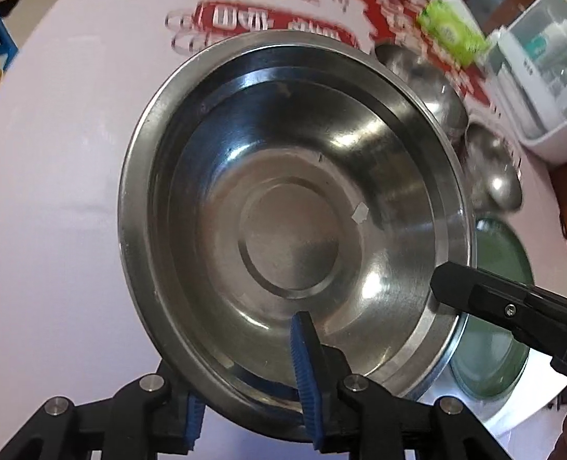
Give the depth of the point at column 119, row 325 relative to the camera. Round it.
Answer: roughly 18 cm
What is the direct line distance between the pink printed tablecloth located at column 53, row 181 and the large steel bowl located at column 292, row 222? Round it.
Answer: roughly 18 cm
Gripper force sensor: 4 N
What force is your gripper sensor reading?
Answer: 4 N
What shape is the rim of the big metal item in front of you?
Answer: Round
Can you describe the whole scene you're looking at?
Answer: A large, shiny steel bowl fills the middle of the view, with dark gripper parts at the bottom and right edges. Behind it on a pale surface are smaller metal dishes and a green dish. Red printed patterns show at the top.
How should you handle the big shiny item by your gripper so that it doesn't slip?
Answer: Grip its rim firmly and keep it steady.
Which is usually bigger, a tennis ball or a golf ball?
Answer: A tennis ball
